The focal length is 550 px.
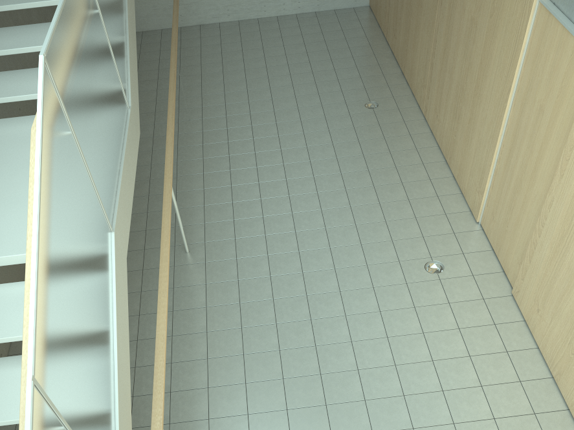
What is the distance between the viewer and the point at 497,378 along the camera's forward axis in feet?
14.4

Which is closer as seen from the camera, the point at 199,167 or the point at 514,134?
the point at 514,134

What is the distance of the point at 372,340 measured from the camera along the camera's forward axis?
4.79 m

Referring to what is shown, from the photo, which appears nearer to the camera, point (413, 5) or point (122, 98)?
point (122, 98)

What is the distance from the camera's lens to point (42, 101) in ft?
9.06

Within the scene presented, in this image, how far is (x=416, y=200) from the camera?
21.0 ft

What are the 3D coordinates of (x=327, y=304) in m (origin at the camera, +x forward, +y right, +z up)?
(5.19, 0.39, -0.81)

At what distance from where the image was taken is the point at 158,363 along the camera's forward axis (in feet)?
12.0

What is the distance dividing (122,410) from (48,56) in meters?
1.80

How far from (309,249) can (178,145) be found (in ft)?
8.80

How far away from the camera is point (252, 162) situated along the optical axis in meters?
7.20

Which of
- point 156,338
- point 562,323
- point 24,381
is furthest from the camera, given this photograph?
point 562,323

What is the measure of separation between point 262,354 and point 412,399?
1359mm

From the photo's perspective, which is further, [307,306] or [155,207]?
[155,207]

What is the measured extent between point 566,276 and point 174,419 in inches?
128

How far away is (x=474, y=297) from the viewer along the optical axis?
5.15 metres

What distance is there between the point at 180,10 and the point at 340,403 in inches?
317

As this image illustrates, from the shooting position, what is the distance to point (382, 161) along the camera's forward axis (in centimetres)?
702

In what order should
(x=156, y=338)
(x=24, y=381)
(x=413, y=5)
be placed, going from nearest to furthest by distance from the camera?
1. (x=24, y=381)
2. (x=156, y=338)
3. (x=413, y=5)

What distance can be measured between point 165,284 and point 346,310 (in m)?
1.74

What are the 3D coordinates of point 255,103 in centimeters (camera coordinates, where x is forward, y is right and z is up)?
(836, -43, 145)

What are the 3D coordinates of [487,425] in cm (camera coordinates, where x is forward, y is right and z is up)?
(401, 157, -158)

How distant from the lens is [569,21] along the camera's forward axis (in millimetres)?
4418
